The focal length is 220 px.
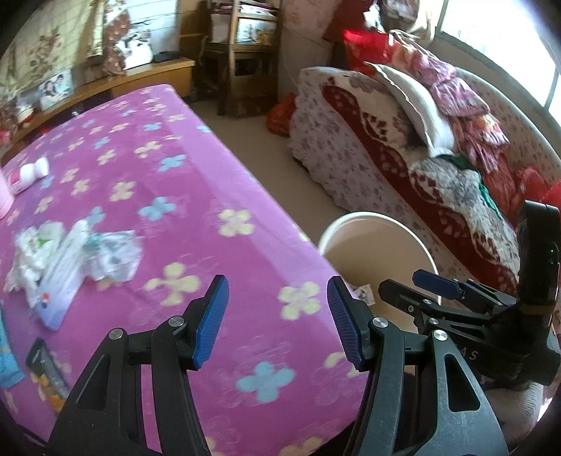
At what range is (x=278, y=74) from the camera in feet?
3.95

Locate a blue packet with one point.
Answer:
[7,361]

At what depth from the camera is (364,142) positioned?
2.020 feet

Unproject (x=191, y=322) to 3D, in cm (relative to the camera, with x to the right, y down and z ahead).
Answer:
(-3.5, 3.8, 7.7)

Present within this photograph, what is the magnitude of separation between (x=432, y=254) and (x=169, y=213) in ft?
2.29

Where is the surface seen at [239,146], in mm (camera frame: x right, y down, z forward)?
(-205, -447, 1092)

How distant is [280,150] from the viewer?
1109 mm

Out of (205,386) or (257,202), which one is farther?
(257,202)

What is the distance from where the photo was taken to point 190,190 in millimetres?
251

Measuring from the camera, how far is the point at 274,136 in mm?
1191

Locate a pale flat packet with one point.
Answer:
[60, 288]

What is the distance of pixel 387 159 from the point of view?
0.57 metres

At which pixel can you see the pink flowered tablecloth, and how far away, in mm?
(168,182), 253 mm

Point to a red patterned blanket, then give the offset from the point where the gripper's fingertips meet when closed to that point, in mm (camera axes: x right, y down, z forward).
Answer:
[403, 158], offset (374, -246, 407)

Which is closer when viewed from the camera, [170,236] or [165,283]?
[165,283]

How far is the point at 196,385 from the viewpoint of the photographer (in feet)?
0.43

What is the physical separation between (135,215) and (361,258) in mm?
460

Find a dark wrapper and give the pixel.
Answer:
(46,368)

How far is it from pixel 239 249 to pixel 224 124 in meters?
1.25

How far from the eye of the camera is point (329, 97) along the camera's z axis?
627 mm

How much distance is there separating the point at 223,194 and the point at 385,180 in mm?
534

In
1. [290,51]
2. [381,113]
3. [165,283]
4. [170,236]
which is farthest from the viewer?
[290,51]
